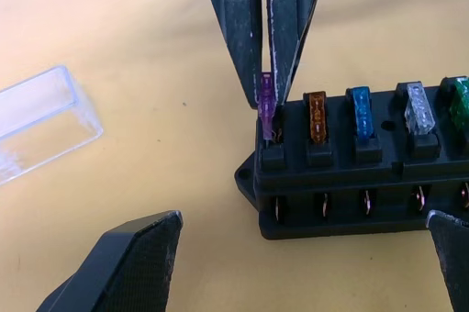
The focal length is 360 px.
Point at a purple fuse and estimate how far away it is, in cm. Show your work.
Position in the image: (268, 107)
Endpoints: (267, 72), (267, 139)
Span in the image = 139 - 72 = 67 px
Real span ≈ 2.0 cm
Depth = focal length × real span / span in the image = 360 × 2.0 / 67 = 10.7 cm
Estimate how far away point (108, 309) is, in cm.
6.1
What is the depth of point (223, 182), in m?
0.147
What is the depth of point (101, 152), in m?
0.171
